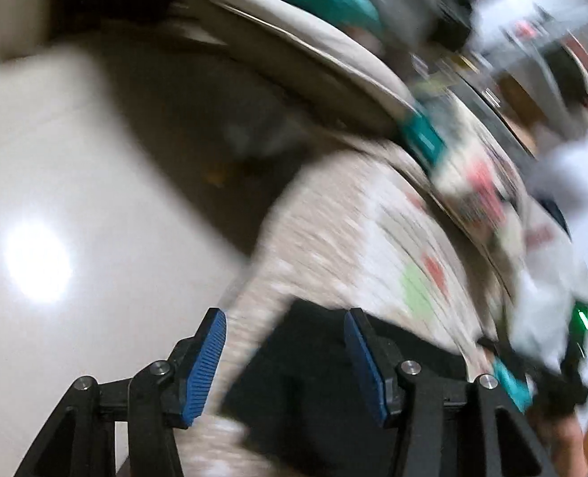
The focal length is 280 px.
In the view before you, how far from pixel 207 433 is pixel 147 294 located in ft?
1.147

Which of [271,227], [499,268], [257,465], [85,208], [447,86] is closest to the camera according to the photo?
[257,465]

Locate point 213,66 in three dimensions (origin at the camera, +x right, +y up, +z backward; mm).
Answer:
(-294, 646, -847)

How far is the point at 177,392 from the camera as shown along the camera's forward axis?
0.207 ft

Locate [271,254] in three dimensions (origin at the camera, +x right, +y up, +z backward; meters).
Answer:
(-0.022, -0.015, -0.265)

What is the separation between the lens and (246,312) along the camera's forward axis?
0.704 feet

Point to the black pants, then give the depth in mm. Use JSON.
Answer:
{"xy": [318, 392], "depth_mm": 168}

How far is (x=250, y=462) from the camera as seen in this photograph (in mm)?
128

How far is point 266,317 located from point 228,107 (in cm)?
78.8

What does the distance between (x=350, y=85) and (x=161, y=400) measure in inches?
17.47

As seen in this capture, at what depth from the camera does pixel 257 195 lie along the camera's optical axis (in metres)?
0.715

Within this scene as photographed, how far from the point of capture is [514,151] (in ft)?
2.086

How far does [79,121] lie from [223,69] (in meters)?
0.630

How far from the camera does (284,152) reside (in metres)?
0.604

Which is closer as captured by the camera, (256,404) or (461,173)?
(256,404)

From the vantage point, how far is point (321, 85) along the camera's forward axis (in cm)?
37.4

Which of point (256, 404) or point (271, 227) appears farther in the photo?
point (271, 227)

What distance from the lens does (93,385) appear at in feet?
0.192
